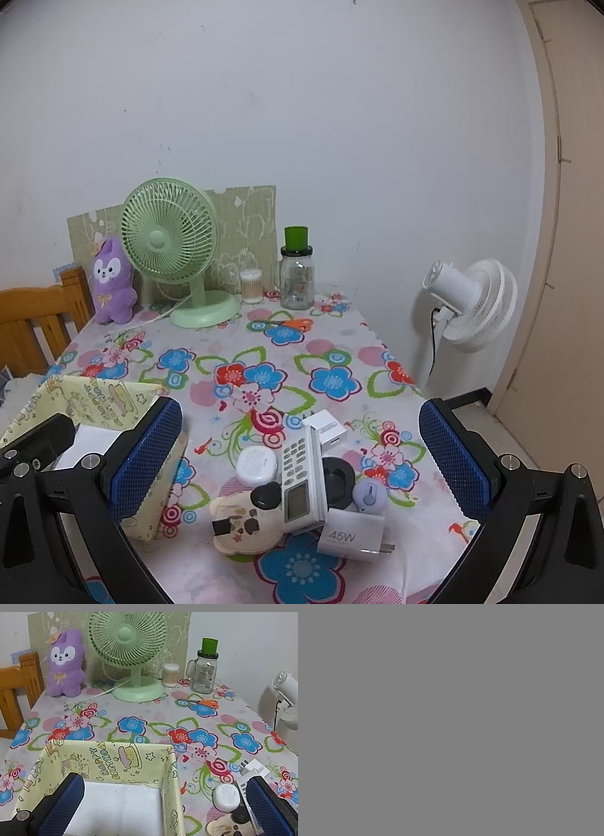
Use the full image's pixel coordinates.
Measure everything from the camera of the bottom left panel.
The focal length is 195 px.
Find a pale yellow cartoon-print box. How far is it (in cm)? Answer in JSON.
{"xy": [110, 760], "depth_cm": 28.6}
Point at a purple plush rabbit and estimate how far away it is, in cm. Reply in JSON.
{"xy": [66, 667], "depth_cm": 54.5}
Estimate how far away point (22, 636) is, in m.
0.525
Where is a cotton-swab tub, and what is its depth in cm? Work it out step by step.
Location: (171, 675)
Edges: (170, 663), (170, 687)
Size in the image = 687 - 663 = 24 px
True size: about 8.6 cm
Distance = focal length * true size / size in the image = 195 * 8.6 / 24 = 69.9 cm
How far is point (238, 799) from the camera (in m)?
0.292
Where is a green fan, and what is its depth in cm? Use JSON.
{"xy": [130, 639], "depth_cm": 44.0}
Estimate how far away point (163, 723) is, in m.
0.499
